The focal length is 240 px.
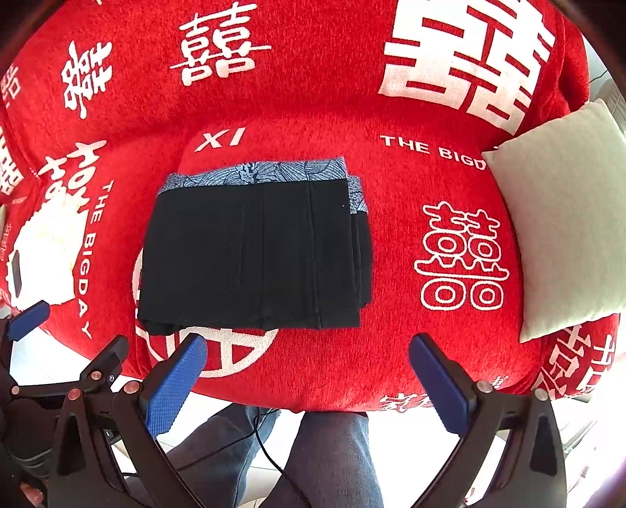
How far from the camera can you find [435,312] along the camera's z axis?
0.31m

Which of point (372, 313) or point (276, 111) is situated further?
point (276, 111)

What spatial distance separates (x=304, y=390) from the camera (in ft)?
1.02

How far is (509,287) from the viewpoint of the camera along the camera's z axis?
307 mm

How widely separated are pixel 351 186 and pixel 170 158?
394 mm

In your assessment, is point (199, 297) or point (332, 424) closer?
point (199, 297)

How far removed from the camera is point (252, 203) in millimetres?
277

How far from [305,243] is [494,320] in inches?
12.91

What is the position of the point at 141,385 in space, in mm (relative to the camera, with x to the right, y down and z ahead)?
(-67, 48, 71)

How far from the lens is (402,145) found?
1.220 ft

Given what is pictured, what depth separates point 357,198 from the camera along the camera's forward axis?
0.29m

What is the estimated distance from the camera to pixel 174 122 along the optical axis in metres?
0.40

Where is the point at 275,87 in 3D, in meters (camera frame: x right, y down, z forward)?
(-0.057, -0.309, 0.330)

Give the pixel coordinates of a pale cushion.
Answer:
(563,219)

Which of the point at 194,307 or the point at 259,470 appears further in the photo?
the point at 259,470

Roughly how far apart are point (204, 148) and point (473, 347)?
0.59 metres

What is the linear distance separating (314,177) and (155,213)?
0.707 feet

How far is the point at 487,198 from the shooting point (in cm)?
34.8
